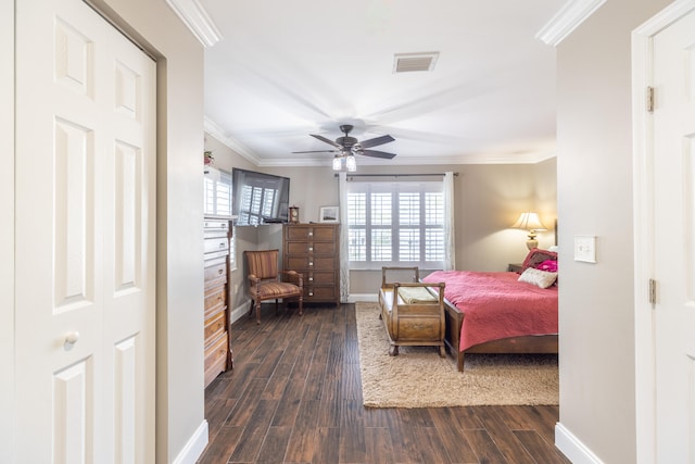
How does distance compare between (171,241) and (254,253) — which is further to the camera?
(254,253)

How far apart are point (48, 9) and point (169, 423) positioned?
1720 millimetres

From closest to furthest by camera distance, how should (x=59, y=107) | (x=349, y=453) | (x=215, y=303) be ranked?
(x=59, y=107)
(x=349, y=453)
(x=215, y=303)

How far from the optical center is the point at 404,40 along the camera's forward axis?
203 centimetres

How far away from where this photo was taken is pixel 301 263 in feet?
16.7

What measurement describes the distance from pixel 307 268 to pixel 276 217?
989 millimetres

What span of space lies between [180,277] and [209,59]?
1.67 m

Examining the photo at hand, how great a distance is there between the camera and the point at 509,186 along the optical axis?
538 centimetres

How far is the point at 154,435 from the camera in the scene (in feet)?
4.77

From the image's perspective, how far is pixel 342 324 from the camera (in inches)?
167

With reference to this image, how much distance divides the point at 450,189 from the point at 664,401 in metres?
4.33

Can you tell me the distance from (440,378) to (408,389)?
0.36 meters

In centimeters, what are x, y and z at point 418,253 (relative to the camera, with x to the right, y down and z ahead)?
(129, 39, 550)

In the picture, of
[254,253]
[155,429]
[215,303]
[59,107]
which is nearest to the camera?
[59,107]

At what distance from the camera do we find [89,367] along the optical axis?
1.12 metres

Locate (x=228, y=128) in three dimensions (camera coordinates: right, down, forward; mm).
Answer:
(-1506, -1307, 3854)

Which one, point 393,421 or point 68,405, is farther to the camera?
point 393,421

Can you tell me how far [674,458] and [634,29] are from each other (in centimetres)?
176

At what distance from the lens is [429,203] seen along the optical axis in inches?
215

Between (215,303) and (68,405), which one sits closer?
(68,405)

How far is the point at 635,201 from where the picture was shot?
51.7 inches

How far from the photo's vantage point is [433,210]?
5469mm

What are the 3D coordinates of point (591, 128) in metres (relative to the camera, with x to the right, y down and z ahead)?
(1.26, -0.53, 1.57)
